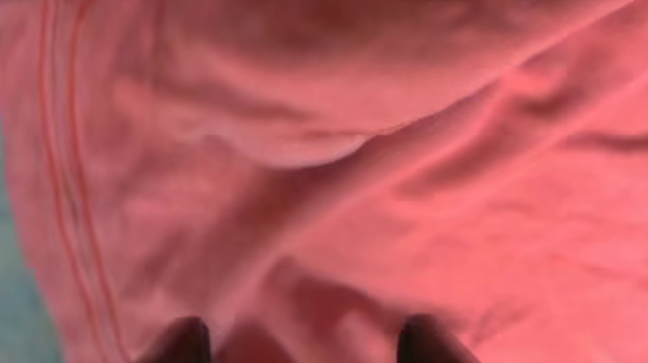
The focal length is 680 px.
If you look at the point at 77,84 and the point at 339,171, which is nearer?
the point at 77,84

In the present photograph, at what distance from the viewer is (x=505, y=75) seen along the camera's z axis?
0.574 ft

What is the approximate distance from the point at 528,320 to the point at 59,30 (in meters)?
0.17

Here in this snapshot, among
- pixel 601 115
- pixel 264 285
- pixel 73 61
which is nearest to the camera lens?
pixel 73 61

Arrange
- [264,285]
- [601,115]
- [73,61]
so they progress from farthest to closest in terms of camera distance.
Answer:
1. [264,285]
2. [601,115]
3. [73,61]

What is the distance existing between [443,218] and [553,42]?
0.06 m

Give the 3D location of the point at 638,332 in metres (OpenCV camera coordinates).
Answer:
(0.105, 0.050, 0.235)

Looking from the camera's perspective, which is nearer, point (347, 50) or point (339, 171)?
point (347, 50)

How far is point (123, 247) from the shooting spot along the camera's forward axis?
194mm

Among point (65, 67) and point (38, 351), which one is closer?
point (65, 67)

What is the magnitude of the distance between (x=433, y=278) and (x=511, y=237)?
0.03 metres

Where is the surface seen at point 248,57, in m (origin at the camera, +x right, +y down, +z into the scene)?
(-0.019, -0.031, 0.166)

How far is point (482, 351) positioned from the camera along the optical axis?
233 mm

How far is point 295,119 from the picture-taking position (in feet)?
0.58

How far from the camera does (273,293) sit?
208mm

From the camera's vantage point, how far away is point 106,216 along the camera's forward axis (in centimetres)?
18.8

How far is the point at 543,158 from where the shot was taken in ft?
0.62

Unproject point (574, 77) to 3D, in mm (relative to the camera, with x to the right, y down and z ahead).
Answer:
(66, -28, 178)

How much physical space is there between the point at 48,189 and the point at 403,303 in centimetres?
11.2

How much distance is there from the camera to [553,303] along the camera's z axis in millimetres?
224

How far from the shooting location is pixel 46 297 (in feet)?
0.66

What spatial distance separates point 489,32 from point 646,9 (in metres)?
0.04

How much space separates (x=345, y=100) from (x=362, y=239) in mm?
49
